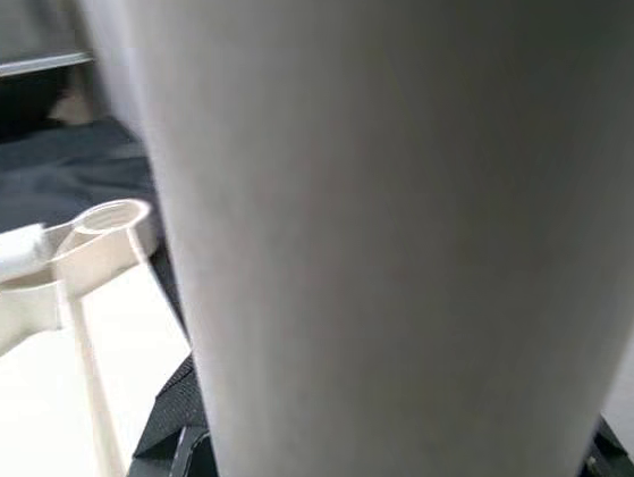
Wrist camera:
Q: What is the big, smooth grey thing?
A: It is a blurry grey surface with slanted sides, too close to the camera to identify for certain.
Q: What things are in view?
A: A large smooth grey object, a pale plastic-looking part with a ring-shaped end, dark fabric, and some black parts along the bottom edge.
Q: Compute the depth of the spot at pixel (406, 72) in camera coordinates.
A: approx. 3.7 centimeters
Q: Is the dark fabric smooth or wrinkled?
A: The dark fabric looks somewhat wrinkled.
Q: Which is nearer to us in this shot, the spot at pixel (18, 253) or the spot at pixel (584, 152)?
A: the spot at pixel (584, 152)
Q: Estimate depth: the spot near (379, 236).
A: approx. 4.3 centimeters
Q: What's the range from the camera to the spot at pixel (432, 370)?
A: approx. 4.9 centimeters
